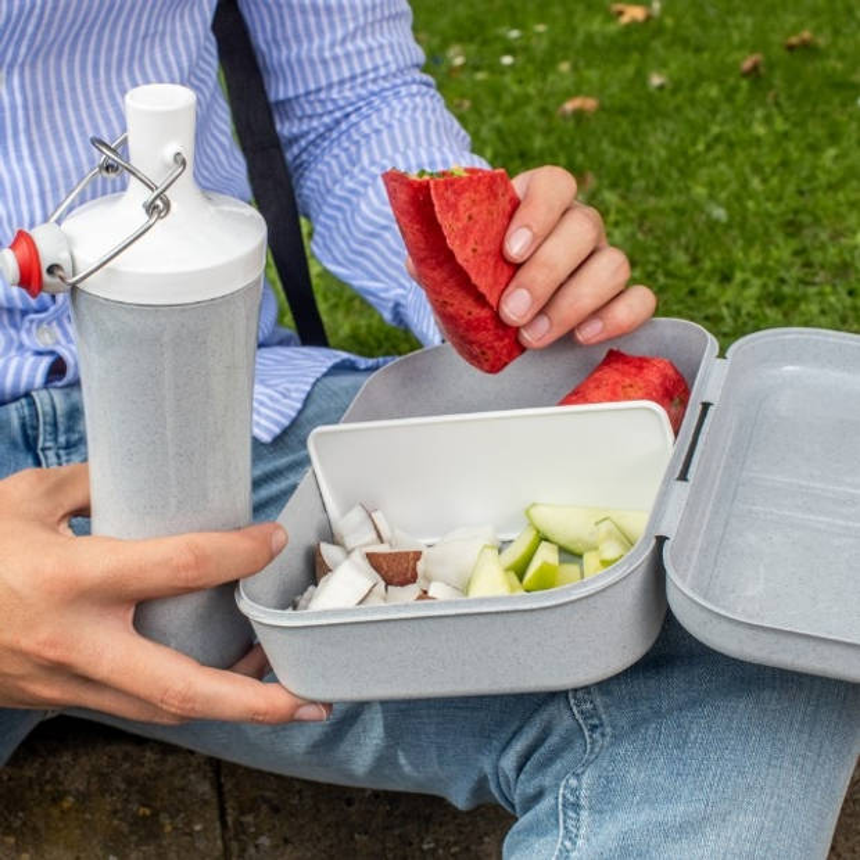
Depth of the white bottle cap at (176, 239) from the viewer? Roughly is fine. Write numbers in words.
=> eighty-four centimetres
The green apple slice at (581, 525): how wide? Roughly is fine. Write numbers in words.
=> two centimetres
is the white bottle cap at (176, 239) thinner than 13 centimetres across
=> yes
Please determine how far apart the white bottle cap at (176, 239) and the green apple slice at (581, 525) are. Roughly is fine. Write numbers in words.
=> twenty-five centimetres
